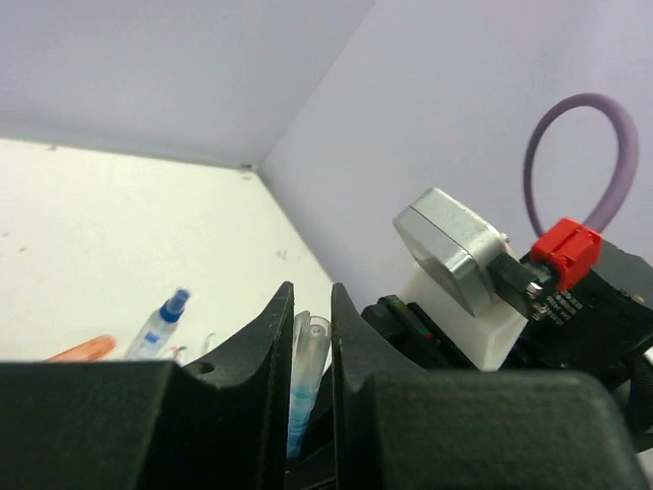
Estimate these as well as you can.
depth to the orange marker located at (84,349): 429 mm
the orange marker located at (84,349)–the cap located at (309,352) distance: 401 mm
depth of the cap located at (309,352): 136 mm
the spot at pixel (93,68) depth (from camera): 600 mm
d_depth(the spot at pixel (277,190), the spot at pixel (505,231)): 294 mm
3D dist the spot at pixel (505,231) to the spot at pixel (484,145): 161 mm
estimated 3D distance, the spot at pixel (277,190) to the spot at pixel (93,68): 479 mm
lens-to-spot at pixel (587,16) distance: 624 mm
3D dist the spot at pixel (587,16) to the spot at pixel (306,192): 617 mm
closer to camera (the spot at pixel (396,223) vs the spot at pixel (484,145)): The spot at pixel (396,223)
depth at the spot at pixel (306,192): 954 mm
